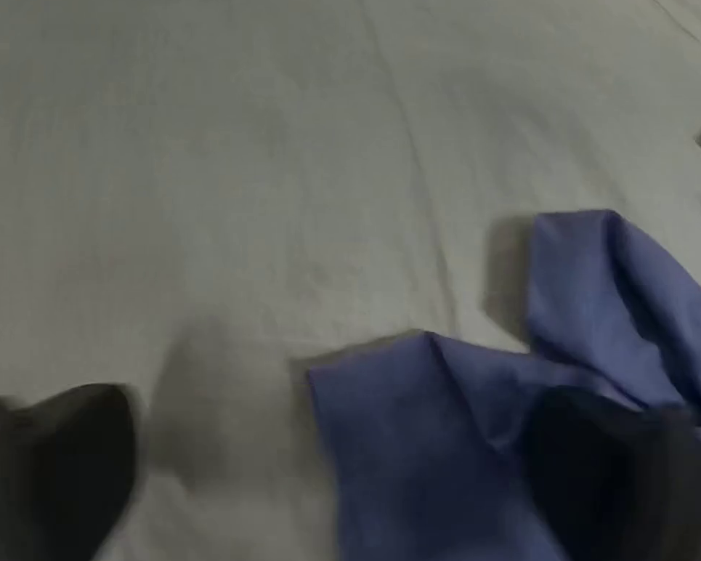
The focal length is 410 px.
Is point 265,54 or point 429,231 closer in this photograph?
point 429,231

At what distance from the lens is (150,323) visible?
4.70 inches

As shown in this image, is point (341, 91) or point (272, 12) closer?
point (341, 91)

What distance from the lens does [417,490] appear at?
9.3 centimetres

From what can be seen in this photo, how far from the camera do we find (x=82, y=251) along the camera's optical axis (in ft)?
0.422

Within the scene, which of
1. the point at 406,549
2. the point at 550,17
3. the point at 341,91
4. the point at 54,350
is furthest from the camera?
the point at 550,17

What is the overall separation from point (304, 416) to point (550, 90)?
162 mm

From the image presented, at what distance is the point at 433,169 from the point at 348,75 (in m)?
0.060

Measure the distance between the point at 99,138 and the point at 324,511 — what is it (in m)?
0.165

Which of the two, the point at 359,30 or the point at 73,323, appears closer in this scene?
the point at 73,323

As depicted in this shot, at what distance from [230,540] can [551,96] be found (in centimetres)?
19.9

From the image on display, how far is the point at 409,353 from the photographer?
4.23 inches

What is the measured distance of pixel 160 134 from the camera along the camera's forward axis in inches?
5.88

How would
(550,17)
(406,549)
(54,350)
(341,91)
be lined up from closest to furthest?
1. (406,549)
2. (54,350)
3. (341,91)
4. (550,17)

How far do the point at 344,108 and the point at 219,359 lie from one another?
104mm

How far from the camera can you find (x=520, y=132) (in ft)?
0.477

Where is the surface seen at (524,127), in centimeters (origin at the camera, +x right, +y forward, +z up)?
(7.0, 14.6, 5.8)

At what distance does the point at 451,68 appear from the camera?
0.526 feet

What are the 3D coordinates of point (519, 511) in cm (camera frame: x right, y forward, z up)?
(4.1, 8.9, -5.9)

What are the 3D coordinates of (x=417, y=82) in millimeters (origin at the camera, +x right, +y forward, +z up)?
(29, 157, 82)

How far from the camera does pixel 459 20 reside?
0.176 metres

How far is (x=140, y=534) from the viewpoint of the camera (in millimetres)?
95

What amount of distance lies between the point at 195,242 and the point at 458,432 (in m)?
0.098
